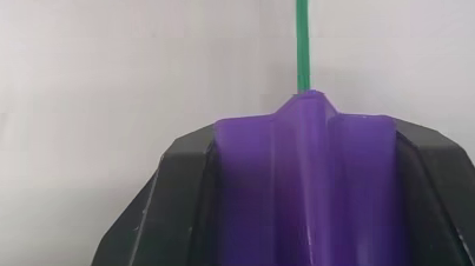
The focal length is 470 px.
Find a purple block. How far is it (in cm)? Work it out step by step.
Location: (312, 203)
Edge pixels: (222, 193), (397, 186)
Size in the image = sqrt((397 - 222)^2 + (193 - 186)^2) = 175 px
Actual size: about 2.9 cm
Distance from the camera = focal length * actual size / size in the image = 470 * 2.9 / 175 = 7.8 cm
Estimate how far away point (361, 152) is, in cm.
7.9
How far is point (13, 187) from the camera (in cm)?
11.1
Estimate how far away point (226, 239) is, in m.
0.077
